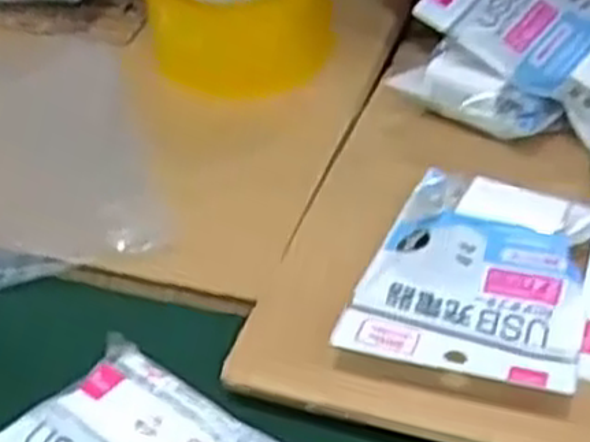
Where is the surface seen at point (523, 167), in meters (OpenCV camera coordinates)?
(0.120, -0.028, 0.527)

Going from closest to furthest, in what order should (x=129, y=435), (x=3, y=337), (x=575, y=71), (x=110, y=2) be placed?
(x=129, y=435), (x=575, y=71), (x=110, y=2), (x=3, y=337)

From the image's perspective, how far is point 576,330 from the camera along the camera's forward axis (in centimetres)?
41.2

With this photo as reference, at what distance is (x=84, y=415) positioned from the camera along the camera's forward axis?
352mm

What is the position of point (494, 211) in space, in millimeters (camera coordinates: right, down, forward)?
(90, -4, 453)

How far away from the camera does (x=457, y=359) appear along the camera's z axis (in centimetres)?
39.7

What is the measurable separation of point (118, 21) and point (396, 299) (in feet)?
1.055

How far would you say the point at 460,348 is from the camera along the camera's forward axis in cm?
40.4

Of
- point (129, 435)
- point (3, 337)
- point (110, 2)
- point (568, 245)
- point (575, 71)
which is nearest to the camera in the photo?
point (129, 435)

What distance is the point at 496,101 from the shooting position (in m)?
0.536

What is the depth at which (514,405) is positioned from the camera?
1.325ft

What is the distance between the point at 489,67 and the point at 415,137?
0.053 meters

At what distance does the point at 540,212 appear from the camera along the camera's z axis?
453mm

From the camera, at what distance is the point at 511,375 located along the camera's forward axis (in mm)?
392

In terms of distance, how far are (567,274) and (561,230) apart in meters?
0.024

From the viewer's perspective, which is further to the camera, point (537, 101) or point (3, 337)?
point (3, 337)

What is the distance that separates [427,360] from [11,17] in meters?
0.399

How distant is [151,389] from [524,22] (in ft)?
0.966

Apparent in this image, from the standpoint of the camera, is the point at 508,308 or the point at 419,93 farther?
the point at 419,93

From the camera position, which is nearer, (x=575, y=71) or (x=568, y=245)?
(x=568, y=245)

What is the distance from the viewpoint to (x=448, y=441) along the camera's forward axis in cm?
40.3

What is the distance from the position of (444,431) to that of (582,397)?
57 millimetres

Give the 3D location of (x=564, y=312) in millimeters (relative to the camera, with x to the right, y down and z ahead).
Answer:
(113, 38, 417)
